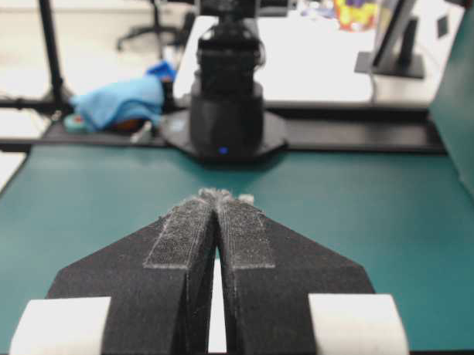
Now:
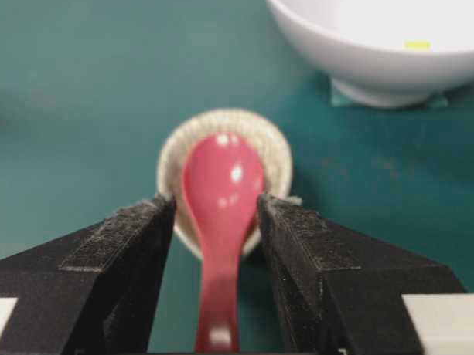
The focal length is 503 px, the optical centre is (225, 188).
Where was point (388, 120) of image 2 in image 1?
out of view
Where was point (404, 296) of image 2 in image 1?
on the gripper
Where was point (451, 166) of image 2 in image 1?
out of view
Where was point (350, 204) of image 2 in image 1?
out of view
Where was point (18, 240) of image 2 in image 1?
out of view
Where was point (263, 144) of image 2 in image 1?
out of view
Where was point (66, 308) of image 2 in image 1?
on the gripper
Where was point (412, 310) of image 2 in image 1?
on the gripper
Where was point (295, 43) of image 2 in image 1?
out of view
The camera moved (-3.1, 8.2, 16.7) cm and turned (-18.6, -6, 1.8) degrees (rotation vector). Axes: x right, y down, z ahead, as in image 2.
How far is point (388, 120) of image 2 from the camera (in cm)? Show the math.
In image 1: out of view, so can't triangulate
Depth ≈ 28.8 cm
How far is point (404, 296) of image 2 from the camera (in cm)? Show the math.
In image 1: it moves with the camera, so can't triangulate
Depth ≈ 8.1 cm
